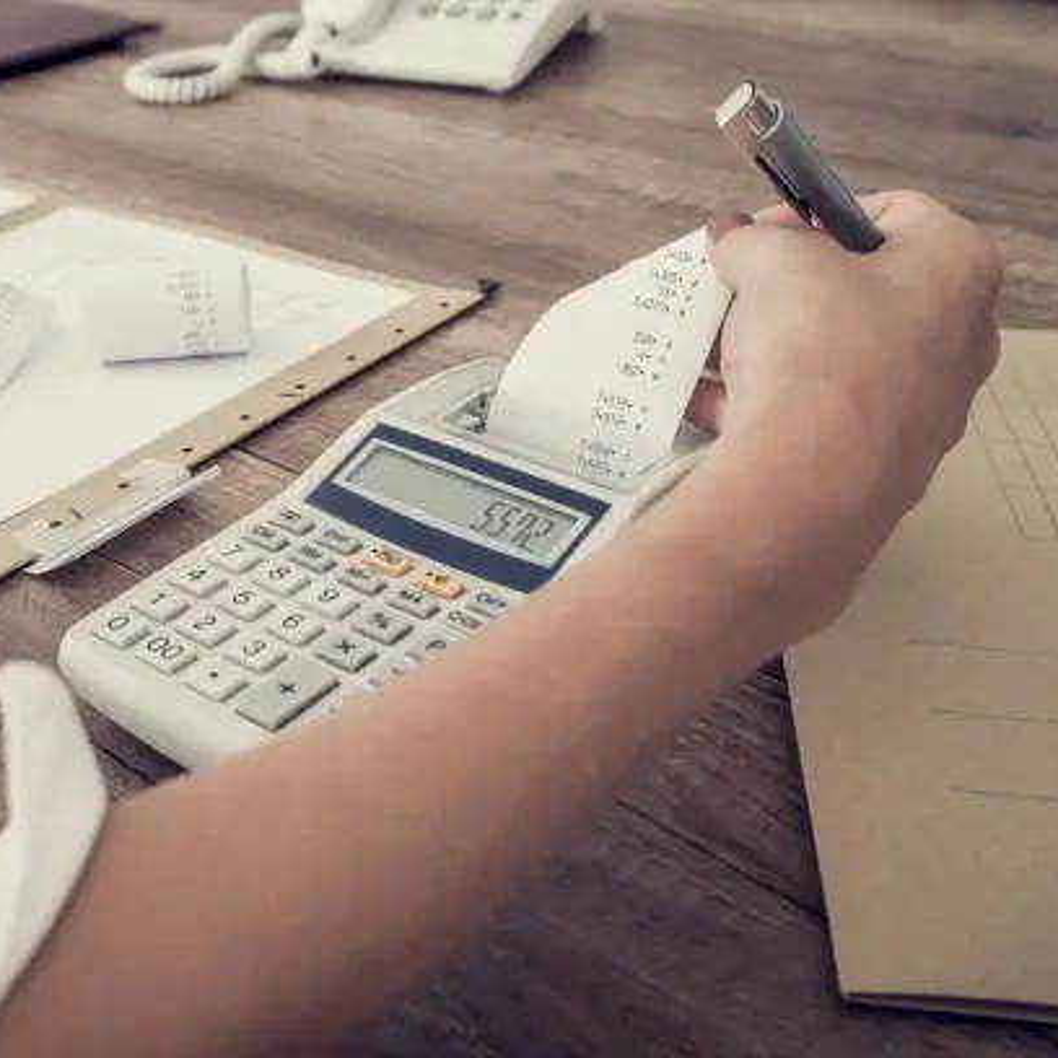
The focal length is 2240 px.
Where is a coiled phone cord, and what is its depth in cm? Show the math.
Location: (229, 63)
Edge pixels: (125, 89), (333, 35)
Apparent size = sqrt((333 - 125)^2 + (89 - 35)^2) = 215 px
Real size ≈ 12.4 cm
Distance from the camera = focal length * real size / apparent size = 2240 * 12.4 / 215 = 129.2 cm
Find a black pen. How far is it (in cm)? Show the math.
Location: (794, 167)
Edge pixels: (729, 97), (869, 250)
Apparent size = sqrt((869 - 729)^2 + (250 - 97)^2) = 207 px
Real size ≈ 6.4 cm
Distance from the camera = focal length * real size / apparent size = 2240 * 6.4 / 207 = 69.3 cm
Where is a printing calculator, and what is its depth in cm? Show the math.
Location: (340, 576)
Edge pixels: (97, 706), (641, 493)
Apparent size = sqrt((641 - 97)^2 + (706 - 493)^2) = 584 px
Real size ≈ 18.4 cm
Distance from the camera = focal length * real size / apparent size = 2240 * 18.4 / 584 = 70.6 cm
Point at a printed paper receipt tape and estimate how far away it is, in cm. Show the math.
Location: (615, 366)
Edge pixels: (540, 455), (706, 258)
Apparent size = sqrt((706 - 540)^2 + (455 - 258)^2) = 258 px
Real size ≈ 8.4 cm
Distance from the camera = focal length * real size / apparent size = 2240 * 8.4 / 258 = 72.9 cm
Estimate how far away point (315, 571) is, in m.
0.714
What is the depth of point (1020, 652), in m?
0.673
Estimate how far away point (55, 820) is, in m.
0.541
